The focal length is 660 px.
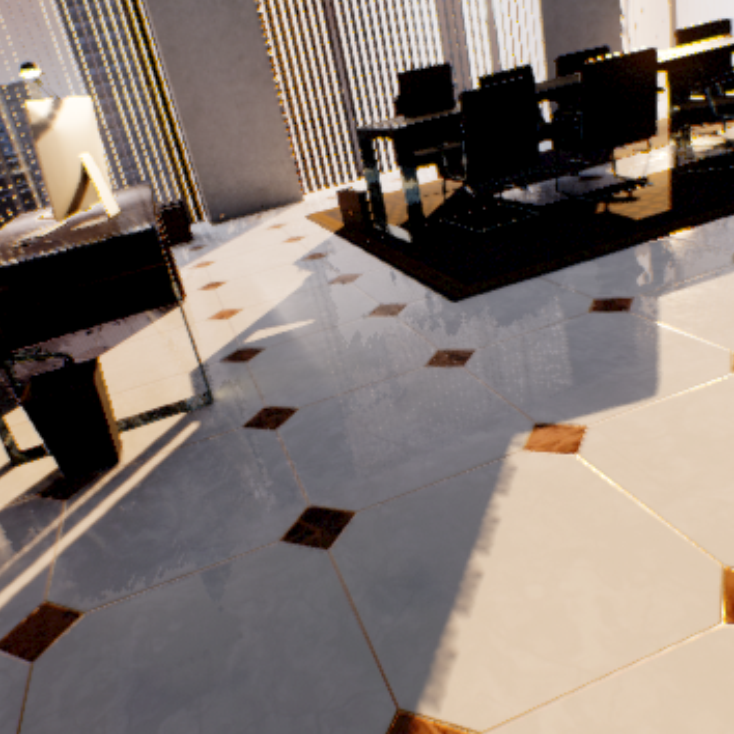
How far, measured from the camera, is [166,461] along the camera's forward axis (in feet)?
7.75

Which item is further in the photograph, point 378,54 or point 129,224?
point 378,54

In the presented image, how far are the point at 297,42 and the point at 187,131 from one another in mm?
58855

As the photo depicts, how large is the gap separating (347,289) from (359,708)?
2.74 metres

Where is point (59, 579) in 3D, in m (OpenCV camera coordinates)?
(-0.87, 0.59, 1.86)

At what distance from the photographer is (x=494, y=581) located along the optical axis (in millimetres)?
1525

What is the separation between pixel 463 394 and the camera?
236 centimetres

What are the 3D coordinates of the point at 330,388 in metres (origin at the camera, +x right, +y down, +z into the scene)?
(-0.15, 0.08, 2.63)

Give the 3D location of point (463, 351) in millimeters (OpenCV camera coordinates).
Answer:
(389, -67, 2699)

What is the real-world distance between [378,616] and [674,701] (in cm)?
60

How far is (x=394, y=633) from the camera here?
4.74 ft

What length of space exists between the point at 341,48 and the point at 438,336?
210 ft

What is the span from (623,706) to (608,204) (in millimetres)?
3664

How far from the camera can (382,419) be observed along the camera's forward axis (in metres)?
2.32

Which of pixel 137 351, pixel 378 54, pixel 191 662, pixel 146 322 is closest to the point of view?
pixel 191 662

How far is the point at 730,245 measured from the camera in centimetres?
317

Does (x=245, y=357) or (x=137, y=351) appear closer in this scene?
(x=245, y=357)

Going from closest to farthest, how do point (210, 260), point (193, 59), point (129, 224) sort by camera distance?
point (129, 224)
point (210, 260)
point (193, 59)

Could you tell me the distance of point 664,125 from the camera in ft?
21.5

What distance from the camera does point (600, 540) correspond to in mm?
1577

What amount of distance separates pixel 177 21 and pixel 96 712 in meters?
6.23

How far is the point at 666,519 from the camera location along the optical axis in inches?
62.8

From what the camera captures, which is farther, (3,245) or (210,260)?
(210,260)
